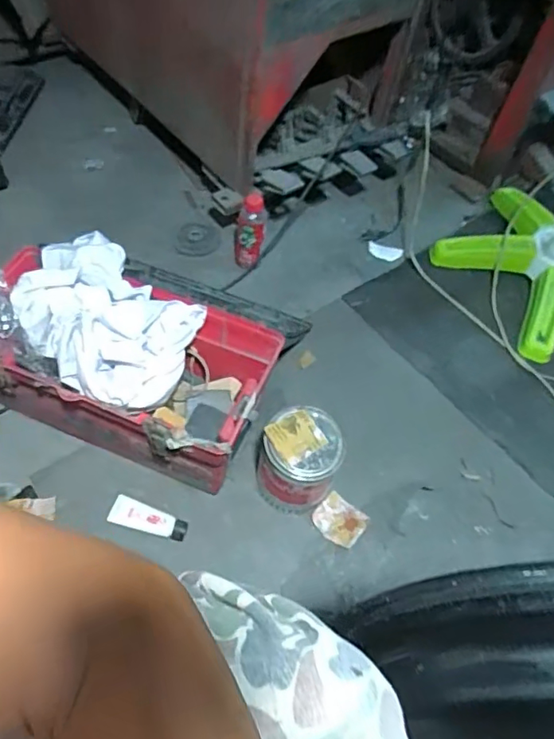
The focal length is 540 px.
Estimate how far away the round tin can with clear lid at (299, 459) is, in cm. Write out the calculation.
Opposite edges: (299, 406), (299, 513)
True size ≈ 14.7 cm
Size in the image = 513 − 406 = 107 px
Distance = focal length × true size / size in the image = 540 × 14.7 / 107 = 74.2 cm
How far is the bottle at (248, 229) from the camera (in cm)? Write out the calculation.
Opposite edges: (258, 191), (242, 268)
True size ≈ 14.6 cm
Size in the image = √((258 − 242)² + (268 − 191)²) = 79 px
Distance = focal length × true size / size in the image = 540 × 14.6 / 79 = 99.8 cm
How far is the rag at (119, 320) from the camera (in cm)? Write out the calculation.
Opposite edges: (22, 272), (178, 384)
True size ≈ 27.3 cm
Size in the image = √((178 − 22)² + (384 − 272)²) = 192 px
Distance = focal length × true size / size in the image = 540 × 27.3 / 192 = 76.8 cm
